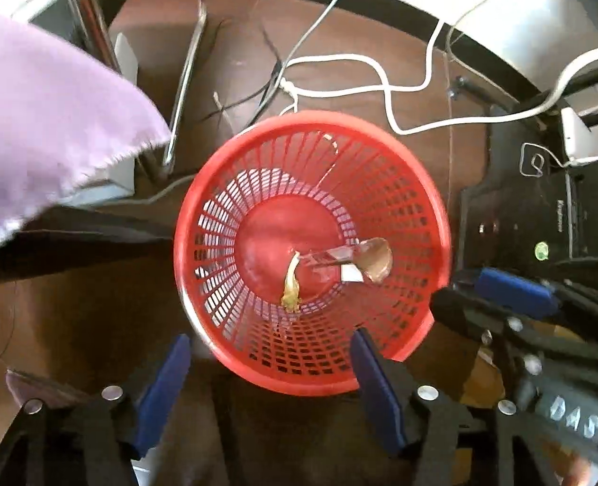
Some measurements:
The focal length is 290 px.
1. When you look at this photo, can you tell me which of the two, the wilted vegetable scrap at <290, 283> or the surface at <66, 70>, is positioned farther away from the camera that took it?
the wilted vegetable scrap at <290, 283>
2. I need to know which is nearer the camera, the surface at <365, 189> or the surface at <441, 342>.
the surface at <365, 189>
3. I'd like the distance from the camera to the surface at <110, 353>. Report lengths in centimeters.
53.8 centimetres
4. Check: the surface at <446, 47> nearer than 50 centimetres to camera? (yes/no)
no
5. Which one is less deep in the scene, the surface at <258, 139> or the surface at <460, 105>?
the surface at <258, 139>
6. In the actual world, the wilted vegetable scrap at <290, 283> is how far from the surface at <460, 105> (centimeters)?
75.3 centimetres
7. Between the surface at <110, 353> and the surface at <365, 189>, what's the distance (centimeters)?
64.0 centimetres
